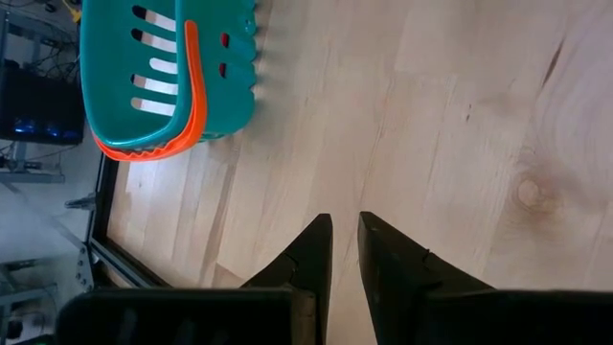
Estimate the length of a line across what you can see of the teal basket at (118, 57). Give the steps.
True size ~ 16.9 cm
Edges: (81, 75), (255, 75)
Size in the image = 255 - 81 = 174 px
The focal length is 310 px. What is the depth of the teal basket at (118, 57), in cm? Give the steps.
Depth = focal length * true size / size in the image = 310 * 16.9 / 174 = 30.1 cm
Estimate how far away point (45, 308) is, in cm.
267.1
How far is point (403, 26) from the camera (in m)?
0.234
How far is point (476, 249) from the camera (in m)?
0.201
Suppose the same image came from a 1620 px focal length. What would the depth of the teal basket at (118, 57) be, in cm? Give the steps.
Depth = focal length * true size / size in the image = 1620 * 16.9 / 174 = 157.3 cm
